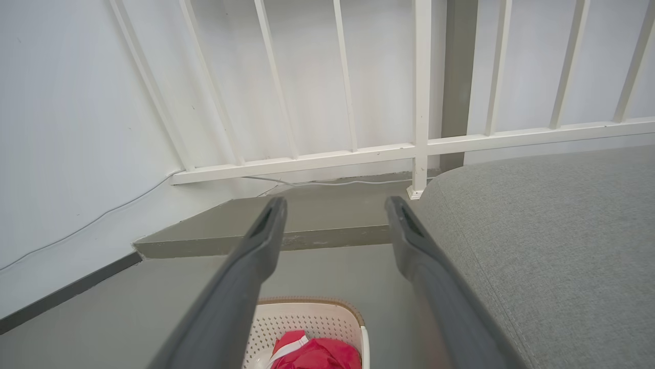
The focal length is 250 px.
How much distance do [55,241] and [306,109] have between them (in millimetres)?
912

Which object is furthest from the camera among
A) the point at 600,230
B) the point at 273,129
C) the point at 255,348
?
the point at 273,129

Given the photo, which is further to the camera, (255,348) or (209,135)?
(209,135)

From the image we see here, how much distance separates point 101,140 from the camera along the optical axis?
28.64 inches

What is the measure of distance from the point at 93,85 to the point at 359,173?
35.47 inches

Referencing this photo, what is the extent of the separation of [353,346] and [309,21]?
933 millimetres

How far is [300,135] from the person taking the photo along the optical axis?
3.377ft

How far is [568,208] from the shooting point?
28.4 cm

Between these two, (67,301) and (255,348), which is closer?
(255,348)

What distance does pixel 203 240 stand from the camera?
826mm

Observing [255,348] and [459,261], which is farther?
[255,348]

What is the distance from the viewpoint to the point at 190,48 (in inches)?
31.51

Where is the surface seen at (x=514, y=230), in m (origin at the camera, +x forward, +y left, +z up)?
(0.288, -0.218, -0.054)

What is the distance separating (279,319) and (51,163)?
30.43 inches

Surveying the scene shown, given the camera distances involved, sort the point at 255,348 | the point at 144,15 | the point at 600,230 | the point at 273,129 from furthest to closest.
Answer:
the point at 273,129 → the point at 144,15 → the point at 255,348 → the point at 600,230

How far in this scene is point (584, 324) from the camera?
0.609 ft

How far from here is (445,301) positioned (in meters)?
0.065

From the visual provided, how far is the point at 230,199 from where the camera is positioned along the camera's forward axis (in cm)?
103.7

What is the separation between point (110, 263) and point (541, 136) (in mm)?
1410

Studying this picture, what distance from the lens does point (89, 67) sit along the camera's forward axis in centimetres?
66.5

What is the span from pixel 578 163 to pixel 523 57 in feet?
1.980

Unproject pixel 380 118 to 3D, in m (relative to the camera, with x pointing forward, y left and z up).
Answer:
(0.971, -0.206, 0.257)

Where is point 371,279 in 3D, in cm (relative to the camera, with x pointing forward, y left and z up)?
(65.7, -11.7, -24.9)
